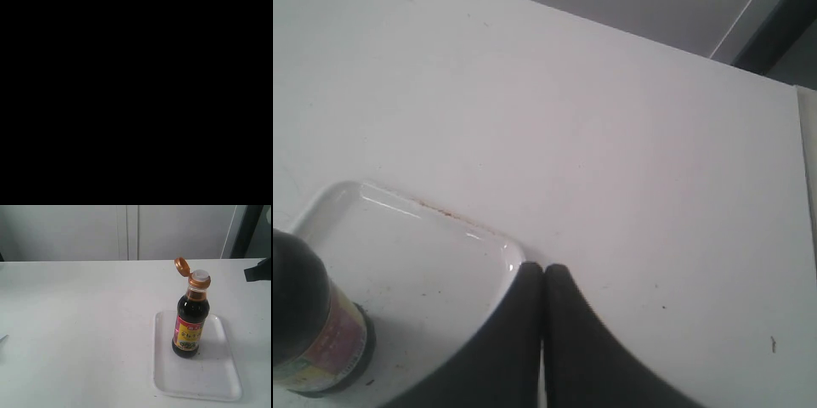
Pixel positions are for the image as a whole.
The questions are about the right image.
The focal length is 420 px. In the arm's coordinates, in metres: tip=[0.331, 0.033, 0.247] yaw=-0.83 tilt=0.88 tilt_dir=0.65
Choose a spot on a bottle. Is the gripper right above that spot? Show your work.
Bottle: at (311, 318)
Going straight down, the gripper lands at: (500, 378)
Offset right in the picture ≈ -0.095 m
Offset up in the picture ≈ 0.011 m
Picture right, in the arm's axes = (cos(yaw), sin(yaw)) = (cos(-0.83), sin(-0.83)) = (0.675, -0.738)
Picture up, in the arm's axes = (-sin(yaw), cos(yaw)) = (0.738, 0.675)
Move = offset right · picture right + offset up · picture up = -0.095 · (0.675, -0.738) + 0.011 · (0.738, 0.675) = (-0.056, 0.078) m
New position = tip + move = (0.331, 0.033) + (-0.056, 0.078) = (0.275, 0.111) m
Length of the move = √((-0.056)² + 0.078²) = 0.096 m
Lined up (within 0.02 m)? 0.096 ≥ 0.02, so no
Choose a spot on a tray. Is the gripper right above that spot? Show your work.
Tray: at (435, 264)
Going straight down, the gripper lands at: (500, 378)
Offset right in the picture ≈ -0.061 m
Offset up in the picture ≈ 0.088 m
Picture right, in the arm's axes = (cos(yaw), sin(yaw)) = (cos(-0.83), sin(-0.83)) = (0.675, -0.738)
Picture up, in the arm's axes = (-sin(yaw), cos(yaw)) = (0.738, 0.675)
Move = offset right · picture right + offset up · picture up = -0.061 · (0.675, -0.738) + 0.088 · (0.738, 0.675) = (0.024, 0.104) m
New position = tip + move = (0.331, 0.033) + (0.024, 0.104) = (0.355, 0.137) m
Length of the move = √(0.024² + 0.104²) = 0.107 m
Lined up (within 0.02 m)? 0.107 ≥ 0.02, so no
